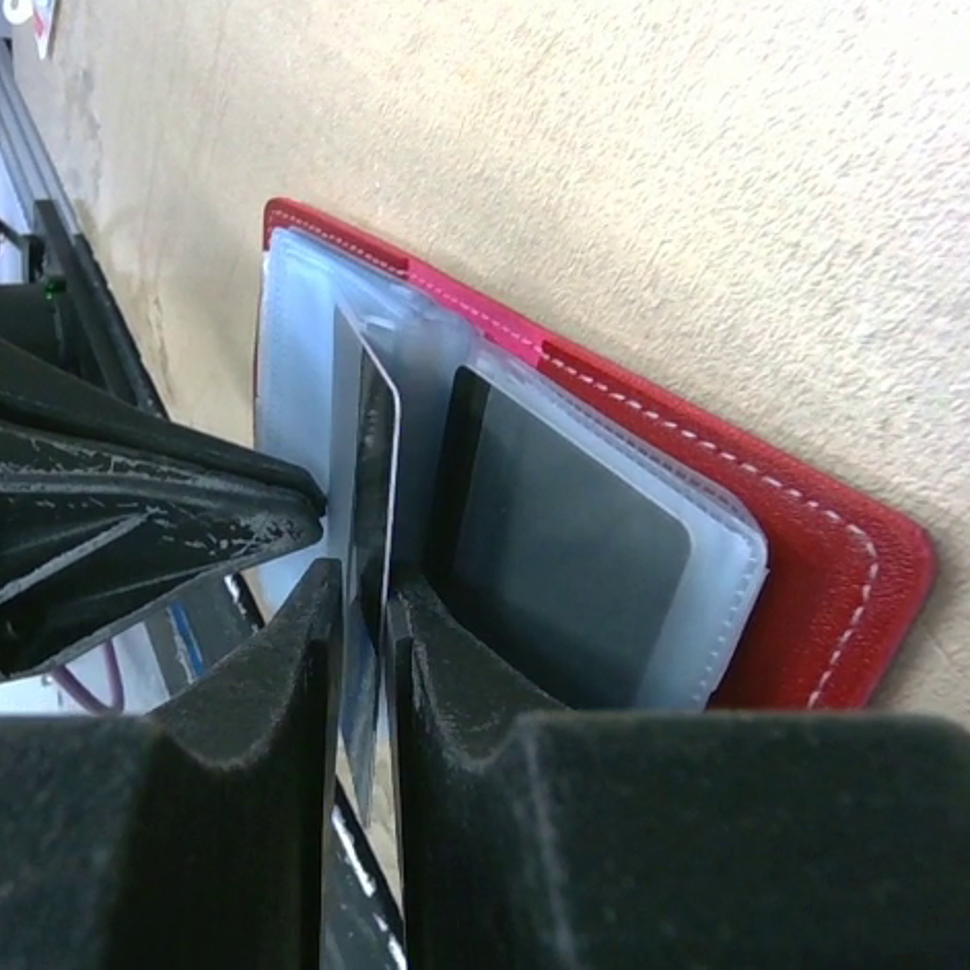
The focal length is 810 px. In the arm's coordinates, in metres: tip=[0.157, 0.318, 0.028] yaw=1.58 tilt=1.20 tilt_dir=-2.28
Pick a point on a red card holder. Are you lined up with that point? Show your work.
Red card holder: pixel (851, 573)
Spot straight below the gripper: (366, 571)
Gap right in the image ≈ 0.079 m
Gap up in the image ≈ 0.021 m
Image right, in the arm's axes = (cos(yaw), sin(yaw)) = (cos(1.58), sin(1.58)) = (-0.009, 1.000)
Image up, in the arm's axes = (-sin(yaw), cos(yaw)) = (-1.000, -0.009)
Move = gap right × image right + gap up × image up = 0.079 × (-0.009, 1.000) + 0.021 × (-1.000, -0.009) = (-0.022, 0.079) m
Target = tip + move = (0.157, 0.318) + (-0.022, 0.079) = (0.135, 0.397) m
Distance to move = √((-0.022)² + 0.079²) = 0.082 m
Lined up (within 0.02 m)? 0.082 ≥ 0.02, so no
